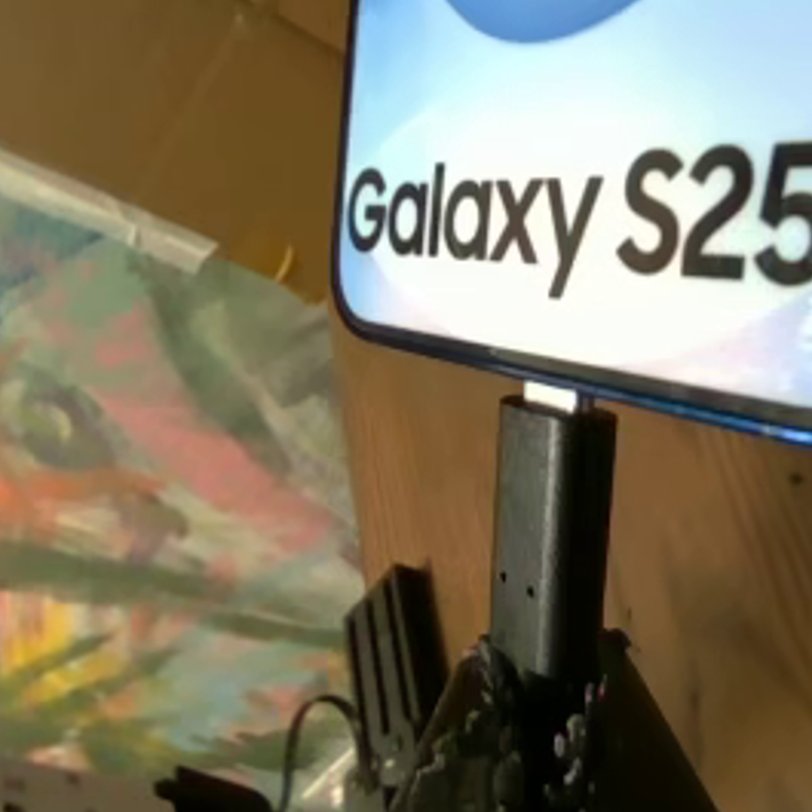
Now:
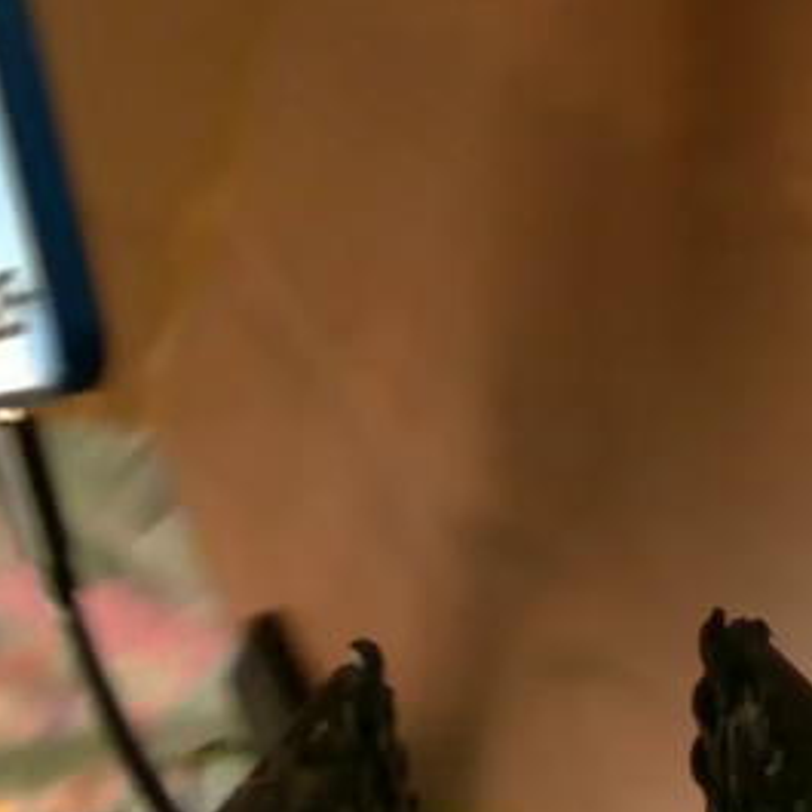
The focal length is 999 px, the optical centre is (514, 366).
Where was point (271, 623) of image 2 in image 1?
[416, 582]
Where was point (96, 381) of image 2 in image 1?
moved
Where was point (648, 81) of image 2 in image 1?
out of view
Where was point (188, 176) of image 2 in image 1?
hidden
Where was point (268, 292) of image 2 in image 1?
hidden
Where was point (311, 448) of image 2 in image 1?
hidden
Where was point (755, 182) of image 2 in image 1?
out of view
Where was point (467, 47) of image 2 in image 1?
out of view
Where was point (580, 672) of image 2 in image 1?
out of view
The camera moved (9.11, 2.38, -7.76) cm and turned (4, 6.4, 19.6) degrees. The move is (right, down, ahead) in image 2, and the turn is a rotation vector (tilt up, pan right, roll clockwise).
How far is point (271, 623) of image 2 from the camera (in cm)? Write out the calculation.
In image 1: (416, 582)
Lens distortion: small
Without the rotation = (416, 582) rotated by (-4, -6.4, -19.6) degrees = (394, 699)
Shift in x = 394 - 271 = 123 px
Pixels from centre = 394 - 514 = -120 px
Depth = (focal length * move right - pixels from centre * move ahead) / shift = (999 * 9.11 - (-120) * (-7.76)) / 123 = (9100.89 - 931.2) / 123 = 8169.69 / 123 = 66.4 cm
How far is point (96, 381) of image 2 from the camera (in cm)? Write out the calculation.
In image 1: it moved, so can't triangulate
Estimated depth ≈ 12.9 cm
